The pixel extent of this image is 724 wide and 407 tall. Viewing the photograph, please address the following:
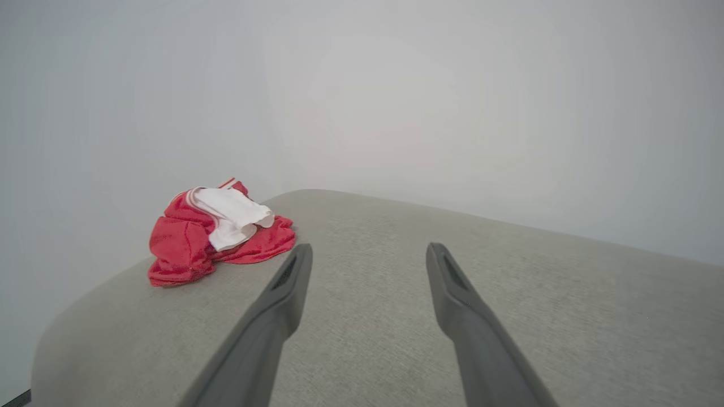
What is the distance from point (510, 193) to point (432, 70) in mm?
261

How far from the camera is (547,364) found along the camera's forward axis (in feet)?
0.647

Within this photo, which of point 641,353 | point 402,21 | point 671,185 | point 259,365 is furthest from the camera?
point 402,21

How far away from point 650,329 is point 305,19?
73.0cm

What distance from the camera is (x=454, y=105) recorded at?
0.497 meters

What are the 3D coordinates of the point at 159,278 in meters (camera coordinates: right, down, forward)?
(-0.260, 0.099, 0.356)

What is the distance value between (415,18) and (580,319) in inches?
19.33

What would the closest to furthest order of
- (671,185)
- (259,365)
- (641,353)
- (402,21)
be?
(259,365) → (641,353) → (671,185) → (402,21)

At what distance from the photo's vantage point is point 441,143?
54.3 cm

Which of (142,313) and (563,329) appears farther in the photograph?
(142,313)

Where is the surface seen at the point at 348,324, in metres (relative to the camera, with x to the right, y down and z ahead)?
(-0.010, 0.112, 0.256)

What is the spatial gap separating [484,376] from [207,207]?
0.423 metres

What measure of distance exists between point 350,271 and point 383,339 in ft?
0.327

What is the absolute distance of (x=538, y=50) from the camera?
395 millimetres

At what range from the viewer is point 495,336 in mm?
68

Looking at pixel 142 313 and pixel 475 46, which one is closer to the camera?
pixel 142 313

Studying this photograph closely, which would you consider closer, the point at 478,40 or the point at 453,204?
the point at 478,40

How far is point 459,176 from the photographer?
1.802ft

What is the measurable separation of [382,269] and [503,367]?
0.851 feet

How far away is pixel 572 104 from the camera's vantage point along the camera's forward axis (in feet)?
1.308

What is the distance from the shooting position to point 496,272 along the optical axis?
0.954 ft

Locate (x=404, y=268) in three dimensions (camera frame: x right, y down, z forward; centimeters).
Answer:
(5.0, 7.4, 31.5)

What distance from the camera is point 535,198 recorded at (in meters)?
0.482
